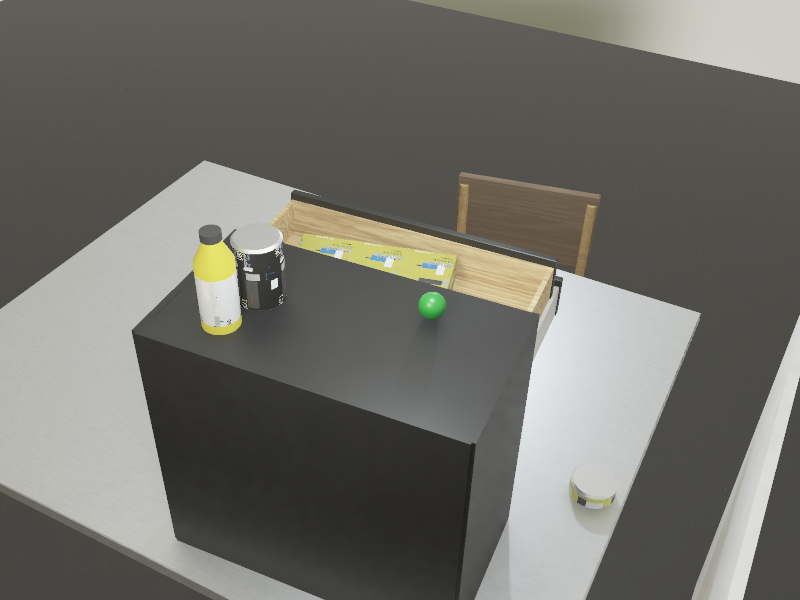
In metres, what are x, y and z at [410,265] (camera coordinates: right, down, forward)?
(0.017, -0.056, 1.499)

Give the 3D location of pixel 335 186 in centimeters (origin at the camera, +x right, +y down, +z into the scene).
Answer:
(-30.0, -52.8, 427.0)

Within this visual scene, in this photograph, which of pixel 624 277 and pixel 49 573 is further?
pixel 624 277

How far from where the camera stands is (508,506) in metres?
1.596

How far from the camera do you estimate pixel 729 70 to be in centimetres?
535.9

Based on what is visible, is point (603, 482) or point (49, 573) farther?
point (49, 573)

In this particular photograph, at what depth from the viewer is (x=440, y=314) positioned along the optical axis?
4.304 ft

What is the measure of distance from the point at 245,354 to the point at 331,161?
327.3 centimetres

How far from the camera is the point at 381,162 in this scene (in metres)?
4.450

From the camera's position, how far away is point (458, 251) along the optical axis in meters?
1.528

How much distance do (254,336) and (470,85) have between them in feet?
13.379

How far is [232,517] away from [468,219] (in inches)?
61.35

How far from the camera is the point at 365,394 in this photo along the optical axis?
3.960ft

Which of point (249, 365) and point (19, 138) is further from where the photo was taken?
point (19, 138)

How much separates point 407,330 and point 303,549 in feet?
1.331

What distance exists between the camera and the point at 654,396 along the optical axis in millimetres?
1891

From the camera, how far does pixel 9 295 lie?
3592 mm
